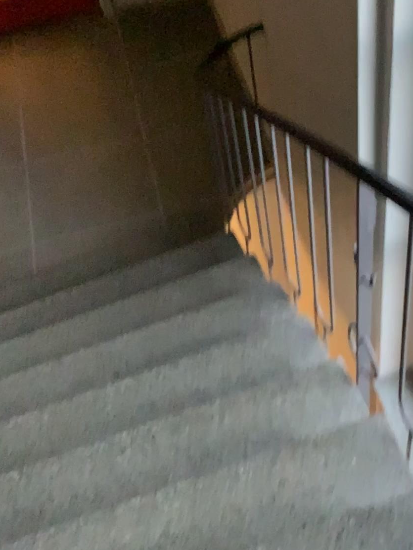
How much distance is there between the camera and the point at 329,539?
6.18 feet

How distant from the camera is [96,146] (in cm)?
473

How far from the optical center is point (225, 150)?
137 inches

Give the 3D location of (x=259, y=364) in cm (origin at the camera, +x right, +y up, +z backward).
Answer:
(18, -31, -266)

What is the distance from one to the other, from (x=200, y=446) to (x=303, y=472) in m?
0.34

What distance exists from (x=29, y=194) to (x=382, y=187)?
2730 millimetres

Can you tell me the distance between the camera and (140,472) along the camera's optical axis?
7.42ft

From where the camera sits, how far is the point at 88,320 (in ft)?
10.6

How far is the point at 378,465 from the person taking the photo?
6.78 feet

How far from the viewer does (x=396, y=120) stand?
2400 mm

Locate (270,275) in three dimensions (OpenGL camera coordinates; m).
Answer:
(0.26, -0.01, -3.17)

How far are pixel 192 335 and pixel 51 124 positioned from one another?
2.51m

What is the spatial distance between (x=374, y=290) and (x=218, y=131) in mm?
1031

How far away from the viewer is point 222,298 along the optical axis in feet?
10.1

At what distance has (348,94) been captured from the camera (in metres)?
2.65

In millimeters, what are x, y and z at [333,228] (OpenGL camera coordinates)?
(563, 208, -3459)
